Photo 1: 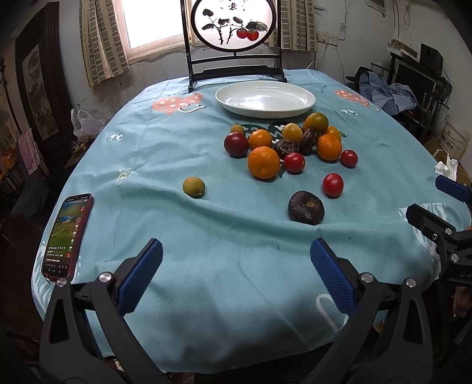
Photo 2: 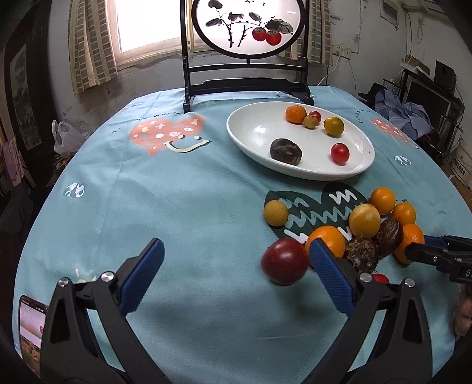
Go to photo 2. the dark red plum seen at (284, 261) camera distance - 0.12 meters
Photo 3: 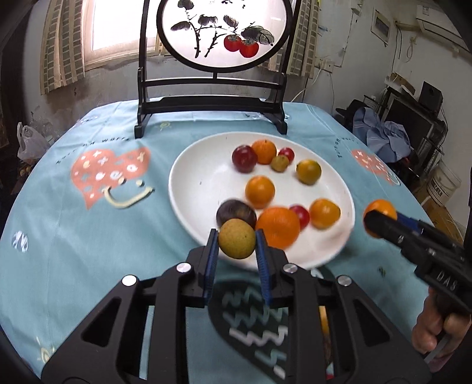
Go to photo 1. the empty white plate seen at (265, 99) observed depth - 0.46 meters
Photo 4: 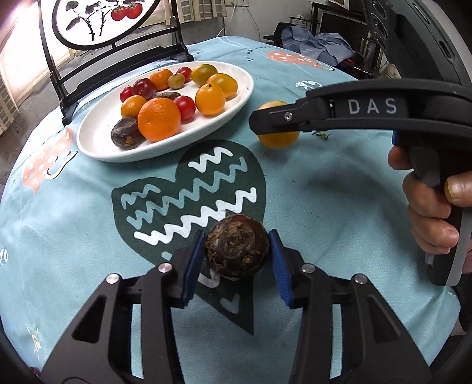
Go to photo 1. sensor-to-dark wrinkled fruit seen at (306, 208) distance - 0.19 meters
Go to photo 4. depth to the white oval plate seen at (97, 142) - 0.19 meters
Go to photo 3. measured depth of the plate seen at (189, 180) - 0.24 meters
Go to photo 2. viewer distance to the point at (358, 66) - 0.90 meters
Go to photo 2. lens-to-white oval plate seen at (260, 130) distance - 0.32 meters
